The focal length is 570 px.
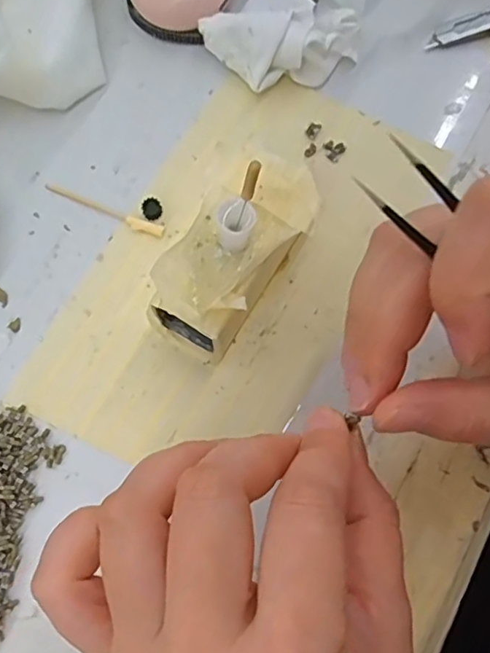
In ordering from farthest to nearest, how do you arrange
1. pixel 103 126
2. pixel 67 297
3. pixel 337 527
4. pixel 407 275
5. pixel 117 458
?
pixel 103 126 → pixel 67 297 → pixel 117 458 → pixel 407 275 → pixel 337 527

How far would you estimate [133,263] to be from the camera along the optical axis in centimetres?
25.8

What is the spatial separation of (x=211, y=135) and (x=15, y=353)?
0.13 m

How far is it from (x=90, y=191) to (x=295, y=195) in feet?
0.32

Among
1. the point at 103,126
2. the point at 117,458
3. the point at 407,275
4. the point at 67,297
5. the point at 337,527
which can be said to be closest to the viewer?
the point at 337,527

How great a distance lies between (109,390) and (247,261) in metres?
0.08

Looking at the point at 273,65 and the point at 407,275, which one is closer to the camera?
the point at 407,275

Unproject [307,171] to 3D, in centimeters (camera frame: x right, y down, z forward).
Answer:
(2.4, -5.9, 23.6)

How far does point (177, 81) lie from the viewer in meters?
0.29

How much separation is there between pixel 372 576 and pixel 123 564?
0.226 feet

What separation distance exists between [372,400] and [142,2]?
227 mm

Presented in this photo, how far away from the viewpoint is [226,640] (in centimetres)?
11.5

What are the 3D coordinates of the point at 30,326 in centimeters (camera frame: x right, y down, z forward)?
(-9.3, 0.1, 24.7)

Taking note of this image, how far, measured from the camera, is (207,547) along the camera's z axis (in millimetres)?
123

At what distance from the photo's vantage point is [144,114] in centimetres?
28.4

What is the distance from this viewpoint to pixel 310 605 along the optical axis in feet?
0.39

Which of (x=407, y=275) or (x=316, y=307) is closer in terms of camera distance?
(x=407, y=275)

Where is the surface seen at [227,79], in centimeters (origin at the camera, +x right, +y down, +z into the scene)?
(-0.9, -11.4, 28.7)

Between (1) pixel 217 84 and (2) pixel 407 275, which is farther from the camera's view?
(1) pixel 217 84

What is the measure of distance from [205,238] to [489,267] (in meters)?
0.12

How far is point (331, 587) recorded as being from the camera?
0.400 feet

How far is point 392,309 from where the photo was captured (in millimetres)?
160

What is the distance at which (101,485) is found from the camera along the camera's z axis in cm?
22.5
